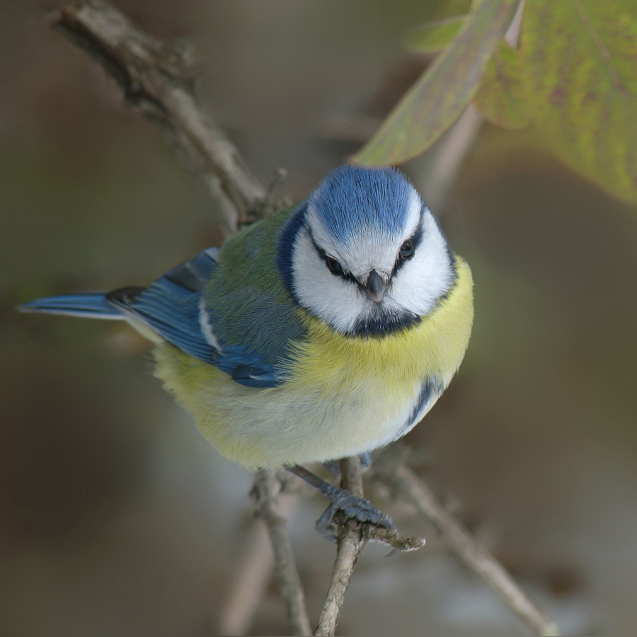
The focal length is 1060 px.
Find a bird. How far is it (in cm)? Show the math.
Pixel: (308, 327)
Endpoints: (23, 310), (471, 283)
Size in the image = √((471 − 23)² + (310 − 283)²) = 449 px
Real size ≈ 9.2 cm
Distance from the camera = focal length × real size ÷ size in the image = 1060 × 9.2 ÷ 449 = 21.7 cm
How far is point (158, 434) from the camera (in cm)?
29.4
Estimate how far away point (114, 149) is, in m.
0.294
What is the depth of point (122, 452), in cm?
29.4
